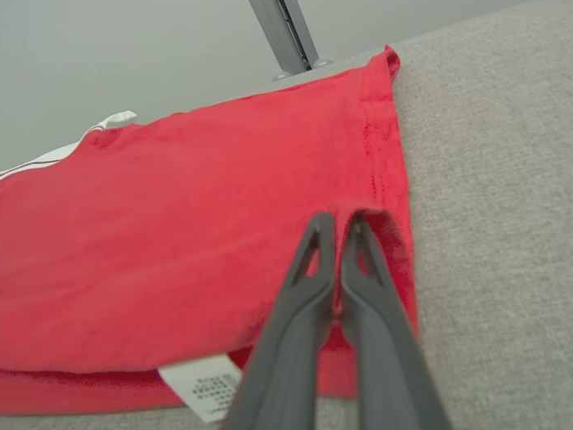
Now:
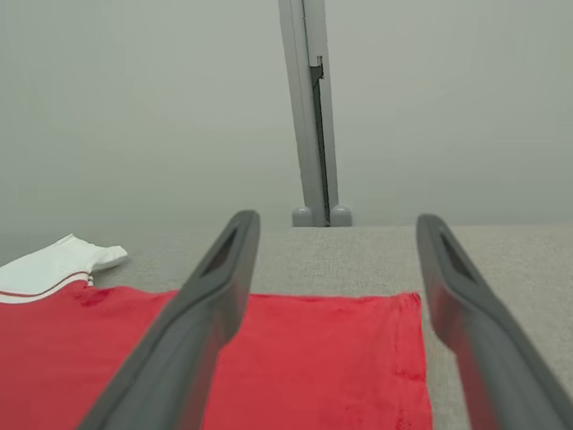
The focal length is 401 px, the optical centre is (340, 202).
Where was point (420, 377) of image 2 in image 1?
[403, 192]
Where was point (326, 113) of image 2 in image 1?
out of view
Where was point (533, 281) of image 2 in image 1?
[545, 52]
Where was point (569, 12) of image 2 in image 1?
out of view
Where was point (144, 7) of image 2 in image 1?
out of view
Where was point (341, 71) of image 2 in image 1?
out of view
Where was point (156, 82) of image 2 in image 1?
out of view
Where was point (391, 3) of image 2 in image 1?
out of view
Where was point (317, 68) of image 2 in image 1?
out of view
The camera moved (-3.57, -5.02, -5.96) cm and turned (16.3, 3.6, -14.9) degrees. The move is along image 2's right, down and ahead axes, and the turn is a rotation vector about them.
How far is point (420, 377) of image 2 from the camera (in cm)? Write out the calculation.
Same point in image 1: (403, 192)
Lens distortion: small
Without the rotation = (403, 192) rotated by (-16.3, -3.6, 14.9) degrees = (365, 321)
Parallax in y = 321 - 377 = -56 px
Pixels from centre = 321 - 202 = 119 px
Depth = (focal length · move down - pixels from centre · move ahead) / parallax = (401 · (-5.02) - 119 · (-5.96)) / (-56) = (-2013.02 - (-709.24)) / (-56) = -1303.78 / (-56) = 23.3 cm
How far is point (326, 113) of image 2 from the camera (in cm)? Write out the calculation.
Same point in image 1: out of view, so can't triangulate
Estimated depth ≈ 64.7 cm
